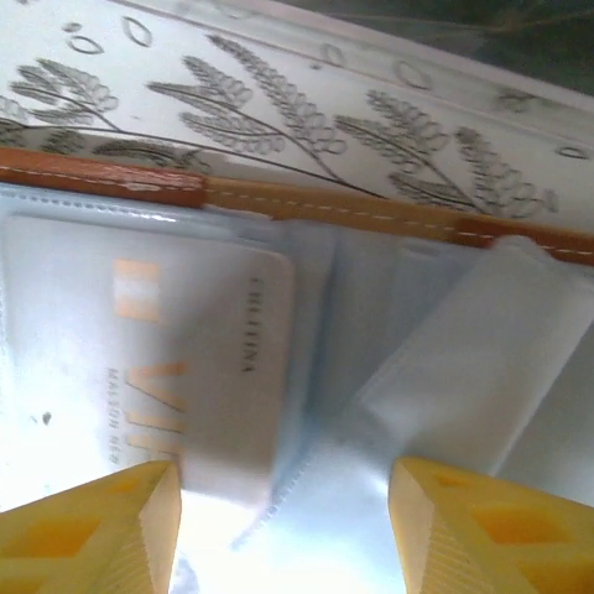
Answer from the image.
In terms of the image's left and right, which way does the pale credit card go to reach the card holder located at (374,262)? Right
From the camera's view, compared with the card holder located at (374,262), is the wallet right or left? Left
